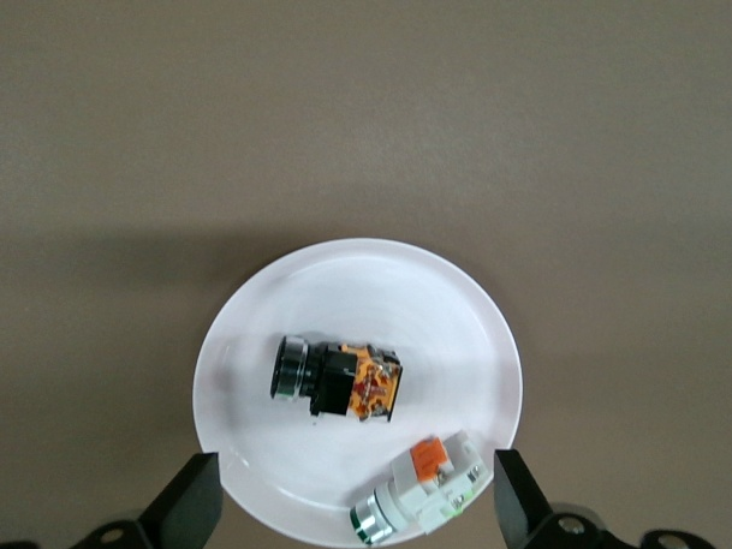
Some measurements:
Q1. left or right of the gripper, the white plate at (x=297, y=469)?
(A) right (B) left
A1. B

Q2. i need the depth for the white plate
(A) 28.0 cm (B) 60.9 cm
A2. A

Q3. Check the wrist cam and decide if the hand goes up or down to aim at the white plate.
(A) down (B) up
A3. A

